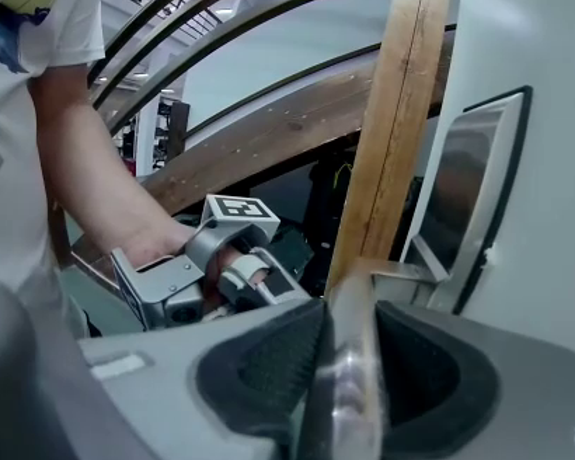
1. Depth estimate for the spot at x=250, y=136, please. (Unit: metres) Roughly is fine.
0.66 metres
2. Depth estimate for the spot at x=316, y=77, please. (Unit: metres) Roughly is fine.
1.59 metres
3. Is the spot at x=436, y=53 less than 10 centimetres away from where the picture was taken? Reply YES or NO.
NO
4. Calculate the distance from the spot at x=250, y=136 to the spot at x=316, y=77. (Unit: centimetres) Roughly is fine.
144 centimetres
